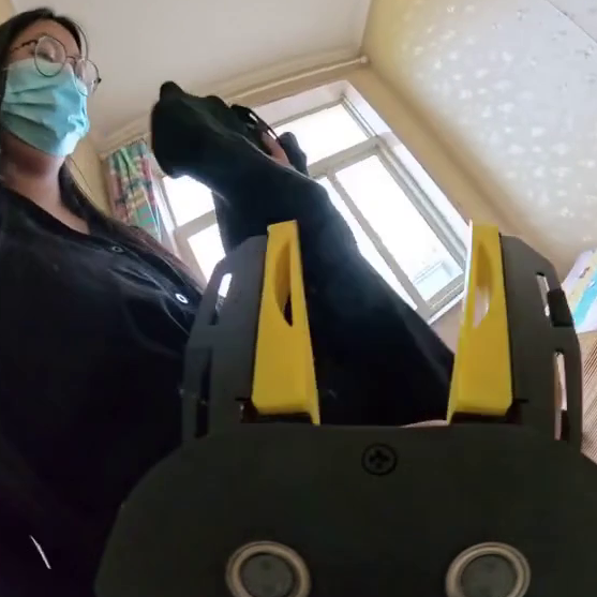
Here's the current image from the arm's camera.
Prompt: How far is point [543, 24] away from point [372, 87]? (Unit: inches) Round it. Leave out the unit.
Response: 52

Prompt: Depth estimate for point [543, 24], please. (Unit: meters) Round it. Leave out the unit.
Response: 0.57

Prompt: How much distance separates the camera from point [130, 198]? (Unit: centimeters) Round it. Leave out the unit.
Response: 152

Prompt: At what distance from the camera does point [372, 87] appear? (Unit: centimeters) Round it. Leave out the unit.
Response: 174

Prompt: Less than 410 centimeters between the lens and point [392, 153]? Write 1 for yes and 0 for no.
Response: 1

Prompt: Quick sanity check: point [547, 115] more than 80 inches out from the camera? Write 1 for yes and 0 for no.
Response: 0

